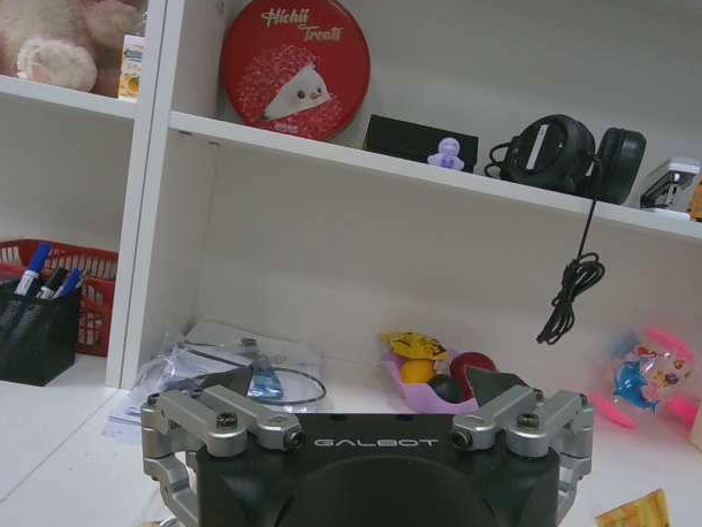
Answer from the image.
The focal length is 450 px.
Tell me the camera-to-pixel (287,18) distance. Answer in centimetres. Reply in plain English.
Roughly 64.3 cm.
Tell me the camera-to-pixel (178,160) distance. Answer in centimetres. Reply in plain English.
Roughly 56.3 cm.
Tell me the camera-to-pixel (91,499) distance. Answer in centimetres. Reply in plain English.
Roughly 37.5 cm.
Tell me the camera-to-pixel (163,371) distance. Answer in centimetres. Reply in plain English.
Roughly 54.9 cm.
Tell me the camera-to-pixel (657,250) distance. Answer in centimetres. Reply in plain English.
Roughly 80.9 cm.
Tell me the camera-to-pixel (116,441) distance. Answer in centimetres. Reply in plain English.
Roughly 45.6 cm.
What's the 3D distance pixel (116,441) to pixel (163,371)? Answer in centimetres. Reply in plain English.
They're about 10.7 cm apart.
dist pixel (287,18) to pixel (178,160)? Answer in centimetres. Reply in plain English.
The distance is about 26.6 cm.
